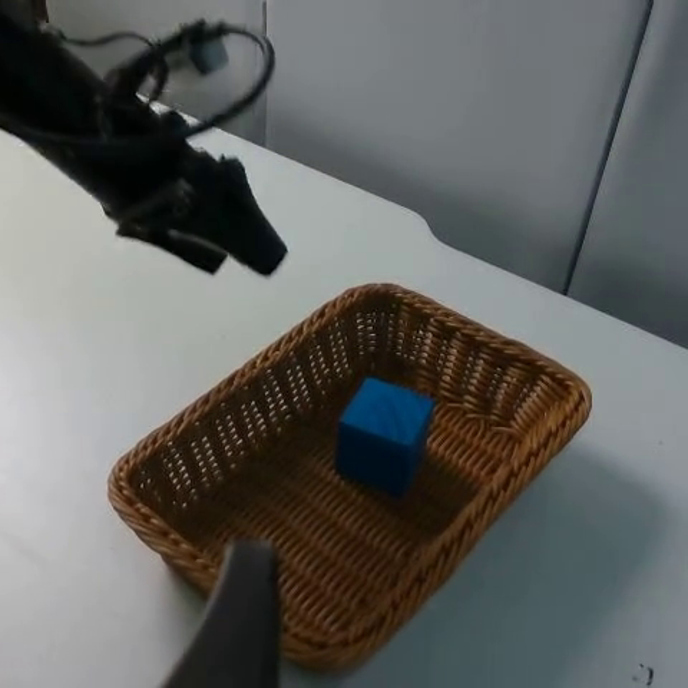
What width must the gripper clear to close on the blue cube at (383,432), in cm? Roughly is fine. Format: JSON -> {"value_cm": 6}
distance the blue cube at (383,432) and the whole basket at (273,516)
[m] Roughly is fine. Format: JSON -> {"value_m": 0.09}
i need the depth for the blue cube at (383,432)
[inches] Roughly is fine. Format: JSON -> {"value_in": 22}
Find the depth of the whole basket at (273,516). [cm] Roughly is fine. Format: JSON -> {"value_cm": 59}
